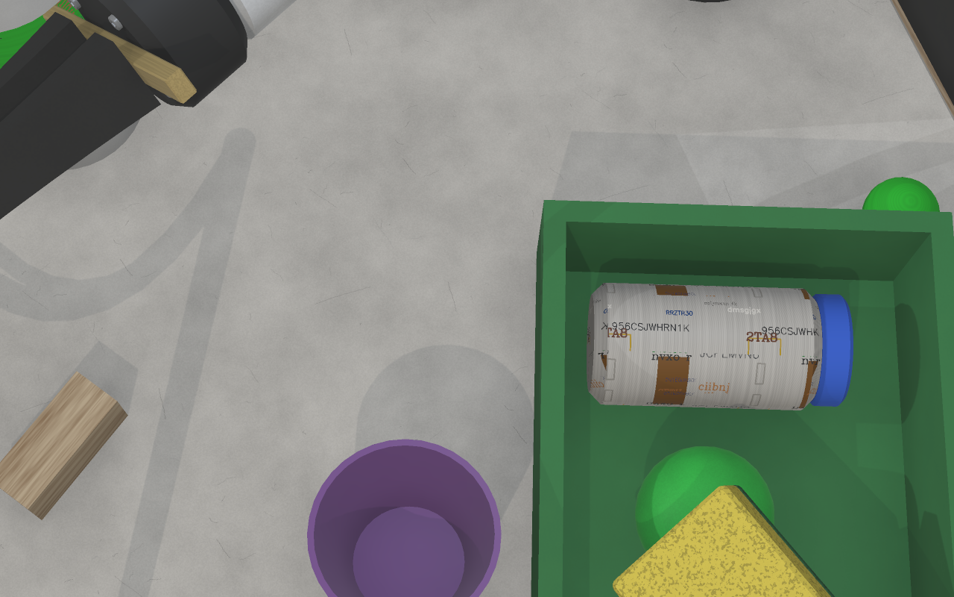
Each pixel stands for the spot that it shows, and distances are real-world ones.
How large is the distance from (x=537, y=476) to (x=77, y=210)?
29.3 centimetres

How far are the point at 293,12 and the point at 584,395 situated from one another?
0.273 meters

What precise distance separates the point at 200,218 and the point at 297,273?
0.201 ft

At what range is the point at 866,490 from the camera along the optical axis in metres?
0.820

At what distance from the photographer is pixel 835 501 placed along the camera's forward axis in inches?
32.21

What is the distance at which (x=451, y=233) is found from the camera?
865 mm

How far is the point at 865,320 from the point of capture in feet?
2.786

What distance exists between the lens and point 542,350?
76.6 centimetres

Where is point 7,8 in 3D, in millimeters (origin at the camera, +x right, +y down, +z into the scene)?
(-207, -127, 711)

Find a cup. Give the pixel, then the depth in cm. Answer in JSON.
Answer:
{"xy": [404, 524], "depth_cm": 81.0}

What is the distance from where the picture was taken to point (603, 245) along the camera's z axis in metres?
0.818

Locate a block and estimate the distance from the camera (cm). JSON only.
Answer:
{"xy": [59, 445], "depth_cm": 79.6}

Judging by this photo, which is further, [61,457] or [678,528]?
[61,457]

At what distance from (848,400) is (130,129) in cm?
40.8

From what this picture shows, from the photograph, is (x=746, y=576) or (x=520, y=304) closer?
(x=746, y=576)

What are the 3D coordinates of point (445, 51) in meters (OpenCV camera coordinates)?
(-0.018, -0.137, 0.899)

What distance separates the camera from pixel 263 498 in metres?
0.818

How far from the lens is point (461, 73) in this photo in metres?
0.895

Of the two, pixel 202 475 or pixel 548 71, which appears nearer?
pixel 202 475
